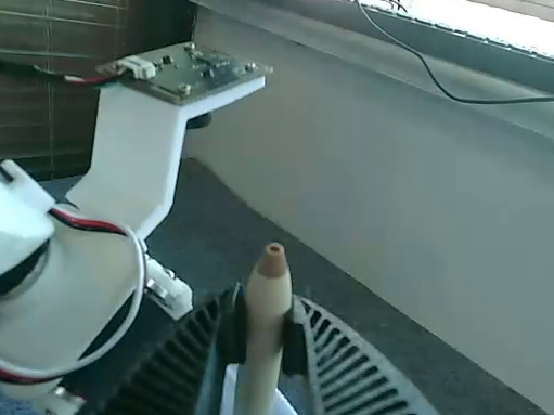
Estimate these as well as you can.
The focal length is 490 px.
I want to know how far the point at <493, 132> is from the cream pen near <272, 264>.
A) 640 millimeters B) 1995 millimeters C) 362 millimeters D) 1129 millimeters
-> C
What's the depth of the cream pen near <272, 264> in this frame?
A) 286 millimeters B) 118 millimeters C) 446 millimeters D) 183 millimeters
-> B
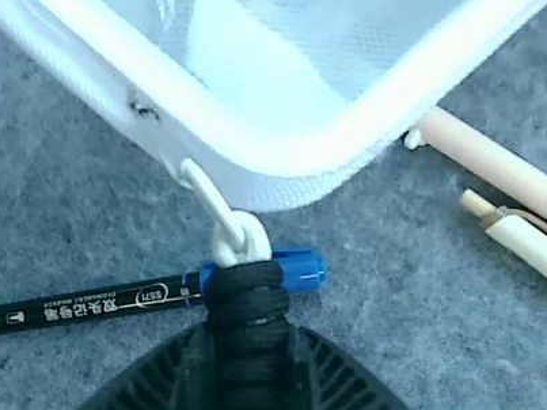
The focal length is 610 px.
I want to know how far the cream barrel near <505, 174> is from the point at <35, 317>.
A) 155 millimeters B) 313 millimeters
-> A
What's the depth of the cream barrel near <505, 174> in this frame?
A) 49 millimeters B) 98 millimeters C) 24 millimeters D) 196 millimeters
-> D
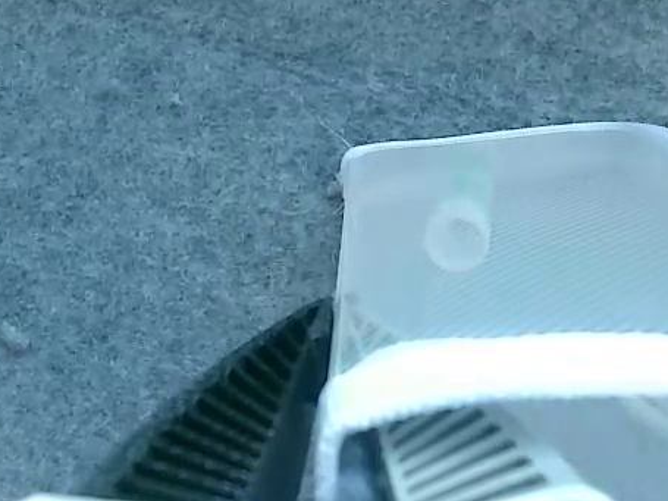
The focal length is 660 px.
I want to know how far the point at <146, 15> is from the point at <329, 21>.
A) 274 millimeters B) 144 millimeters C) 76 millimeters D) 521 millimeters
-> C
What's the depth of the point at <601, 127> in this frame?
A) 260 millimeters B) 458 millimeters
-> A
